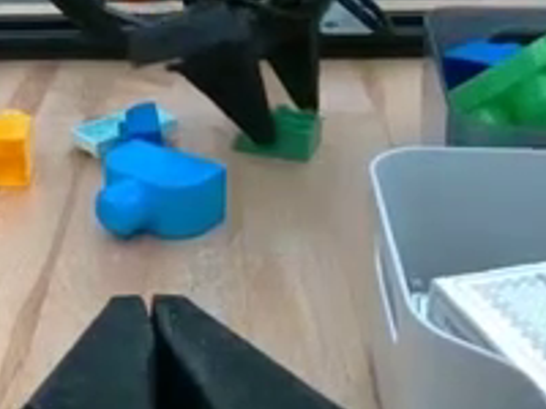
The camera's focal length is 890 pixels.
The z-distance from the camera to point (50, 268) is 43.5 cm.
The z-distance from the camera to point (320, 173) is 55.1 cm.
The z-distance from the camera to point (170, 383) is 8.5 cm.
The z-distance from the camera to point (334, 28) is 75.7 cm.
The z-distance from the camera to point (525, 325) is 30.5 cm.
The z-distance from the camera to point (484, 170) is 37.7 cm.
